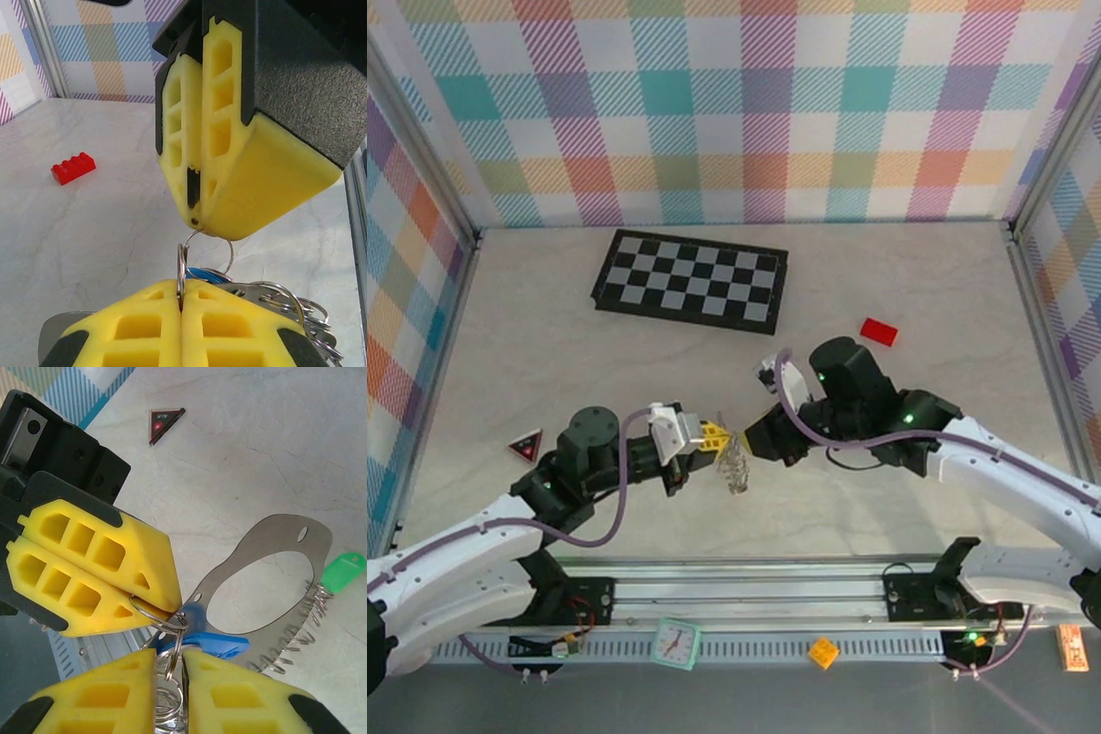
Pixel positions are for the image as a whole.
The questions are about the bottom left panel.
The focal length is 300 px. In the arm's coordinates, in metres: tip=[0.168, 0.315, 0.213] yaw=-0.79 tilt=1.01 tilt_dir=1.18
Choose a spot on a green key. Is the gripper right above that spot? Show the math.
Green key: pixel (342, 572)
Going straight down, the gripper lands at: (297, 680)
Offset right in the picture ≈ 0.053 m
Offset up in the picture ≈ 0.083 m
Picture right, in the arm's axes = (cos(yaw), sin(yaw)) = (cos(-0.79), sin(-0.79)) = (0.704, -0.710)
Picture up, in the arm's axes = (-sin(yaw), cos(yaw)) = (0.710, 0.704)
Move = offset right · picture right + offset up · picture up = 0.053 · (0.704, -0.710) + 0.083 · (0.710, 0.704) = (0.096, 0.021) m
Target = tip + move = (0.168, 0.315) + (0.096, 0.021) = (0.264, 0.336) m
Distance to move = √(0.096² + 0.021²) = 0.098 m
Lined up (within 0.02 m)? 0.098 ≥ 0.02, so no
